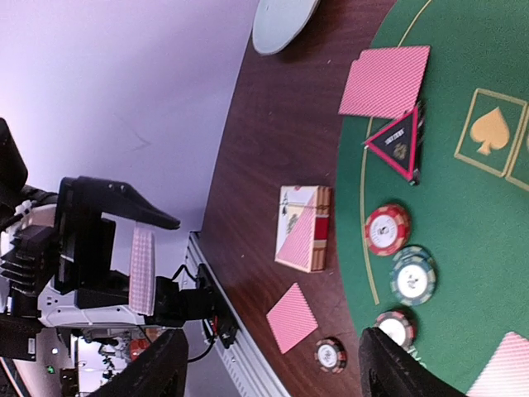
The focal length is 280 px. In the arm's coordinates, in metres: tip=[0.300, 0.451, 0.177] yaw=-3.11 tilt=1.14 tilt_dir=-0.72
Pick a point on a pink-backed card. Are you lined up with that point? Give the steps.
Pink-backed card: at (291, 318)
Where the gripper would land if it went straight down: (449, 294)
Offset right in the picture ~ -0.203 m
Offset up in the picture ~ -0.037 m
Picture right, in the arm's axes = (cos(yaw), sin(yaw)) = (cos(-3.11), sin(-3.11)) = (-1.000, -0.032)
Picture up, in the arm's axes = (-sin(yaw), cos(yaw)) = (0.032, -1.000)
Move = offset right * picture right + offset up * picture up = -0.203 * (-1.000, -0.032) + (-0.037) * (0.032, -1.000) = (0.202, 0.043) m
New position = tip + move = (0.300, 0.451) + (0.202, 0.043) = (0.502, 0.494) m
Distance to move = sqrt(0.202**2 + 0.043**2) = 0.207 m
Lined up (within 0.02 m)? 0.207 >= 0.02, so no
